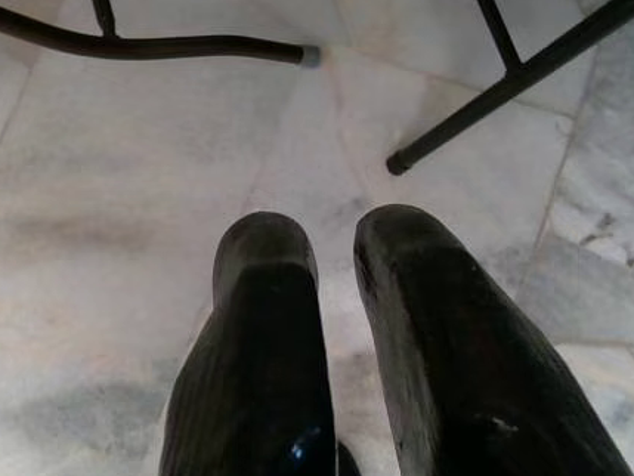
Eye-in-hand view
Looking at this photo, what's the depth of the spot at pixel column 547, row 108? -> ~689mm
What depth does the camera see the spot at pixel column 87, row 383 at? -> ~651mm
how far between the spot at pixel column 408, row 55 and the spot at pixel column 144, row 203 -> ~356mm
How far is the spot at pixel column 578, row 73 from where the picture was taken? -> ~692mm
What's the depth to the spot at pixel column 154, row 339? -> ~655mm
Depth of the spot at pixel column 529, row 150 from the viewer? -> ~685mm
